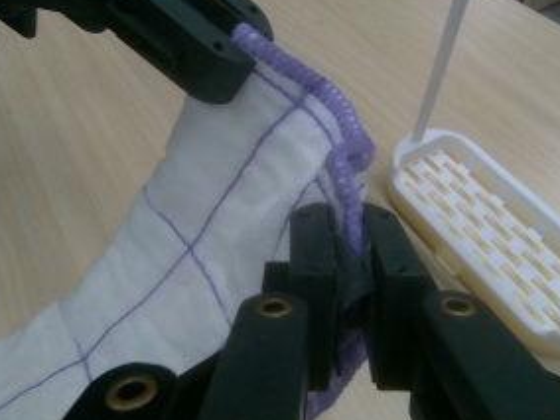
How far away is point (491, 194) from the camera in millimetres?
278

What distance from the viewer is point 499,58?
0.385 metres

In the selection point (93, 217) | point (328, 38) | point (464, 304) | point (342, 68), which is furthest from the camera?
point (328, 38)

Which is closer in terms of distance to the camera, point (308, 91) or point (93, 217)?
point (308, 91)

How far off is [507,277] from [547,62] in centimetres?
25.1

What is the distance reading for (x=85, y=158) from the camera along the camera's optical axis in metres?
0.318

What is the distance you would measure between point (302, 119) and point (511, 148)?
0.882ft

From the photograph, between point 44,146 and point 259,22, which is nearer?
point 259,22

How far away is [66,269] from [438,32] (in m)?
0.382

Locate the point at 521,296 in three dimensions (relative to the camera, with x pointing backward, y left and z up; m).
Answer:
(-0.235, -0.136, -0.049)

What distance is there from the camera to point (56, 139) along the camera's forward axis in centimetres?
33.0

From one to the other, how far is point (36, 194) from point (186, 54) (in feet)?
0.732

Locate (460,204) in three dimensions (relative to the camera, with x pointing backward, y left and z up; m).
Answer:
(-0.274, -0.118, 0.004)

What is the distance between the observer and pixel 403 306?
0.222ft

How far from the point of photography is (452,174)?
0.945ft

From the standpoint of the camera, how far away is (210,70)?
0.422 feet

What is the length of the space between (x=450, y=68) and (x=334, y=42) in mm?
109

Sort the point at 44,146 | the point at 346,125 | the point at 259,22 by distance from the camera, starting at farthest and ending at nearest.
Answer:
the point at 44,146
the point at 259,22
the point at 346,125

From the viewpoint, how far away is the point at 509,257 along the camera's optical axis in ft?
0.820

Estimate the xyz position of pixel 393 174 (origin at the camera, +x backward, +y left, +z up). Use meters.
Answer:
(-0.281, -0.075, 0.024)

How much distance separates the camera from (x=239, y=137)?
0.414 ft

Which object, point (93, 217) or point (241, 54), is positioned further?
point (93, 217)

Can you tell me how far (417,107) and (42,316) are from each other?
0.990 feet
